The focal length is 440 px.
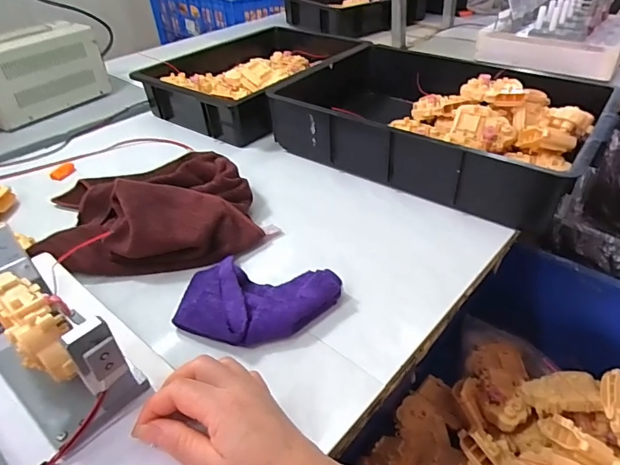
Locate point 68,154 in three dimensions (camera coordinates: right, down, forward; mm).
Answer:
(-450, -147, 829)

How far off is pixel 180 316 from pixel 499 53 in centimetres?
99.8

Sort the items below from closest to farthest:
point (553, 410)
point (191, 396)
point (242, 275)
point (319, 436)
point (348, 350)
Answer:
point (191, 396) < point (319, 436) < point (348, 350) < point (242, 275) < point (553, 410)

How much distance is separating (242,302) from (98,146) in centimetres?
56.8

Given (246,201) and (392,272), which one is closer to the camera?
(392,272)

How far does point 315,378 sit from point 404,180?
347 mm

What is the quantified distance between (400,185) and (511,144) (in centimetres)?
19.3

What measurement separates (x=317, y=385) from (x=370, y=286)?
0.146 metres

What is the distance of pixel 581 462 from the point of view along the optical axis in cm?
48.9

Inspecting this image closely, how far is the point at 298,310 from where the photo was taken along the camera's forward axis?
450 mm

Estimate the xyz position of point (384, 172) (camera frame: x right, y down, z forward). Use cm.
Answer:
(11.3, -9.1, 66.1)

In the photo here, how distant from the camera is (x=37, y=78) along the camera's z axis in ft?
2.938

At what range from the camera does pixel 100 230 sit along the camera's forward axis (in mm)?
566

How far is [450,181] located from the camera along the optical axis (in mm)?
587

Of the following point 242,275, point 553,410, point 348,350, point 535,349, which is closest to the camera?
point 348,350

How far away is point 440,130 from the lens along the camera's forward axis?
0.753 metres

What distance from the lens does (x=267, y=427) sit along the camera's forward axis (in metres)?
0.277

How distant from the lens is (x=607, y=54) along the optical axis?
0.950 m

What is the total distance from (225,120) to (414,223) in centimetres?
39.2

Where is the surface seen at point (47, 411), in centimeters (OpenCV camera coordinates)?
(-19.1, 13.1, 32.5)

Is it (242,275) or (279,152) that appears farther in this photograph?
(279,152)

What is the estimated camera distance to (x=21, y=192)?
668mm
